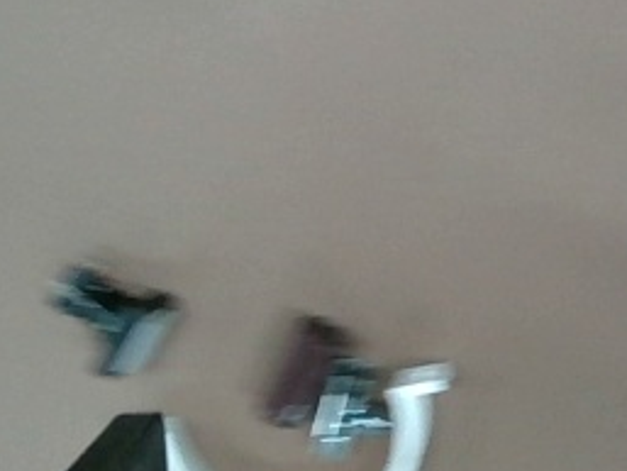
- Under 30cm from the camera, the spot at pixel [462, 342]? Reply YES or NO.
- NO.
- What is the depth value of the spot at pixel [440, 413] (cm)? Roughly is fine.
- 58cm.
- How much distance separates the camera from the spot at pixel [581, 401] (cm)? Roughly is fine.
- 56cm.
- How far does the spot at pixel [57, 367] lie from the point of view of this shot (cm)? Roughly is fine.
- 64cm.
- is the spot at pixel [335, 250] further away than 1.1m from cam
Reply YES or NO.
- NO.
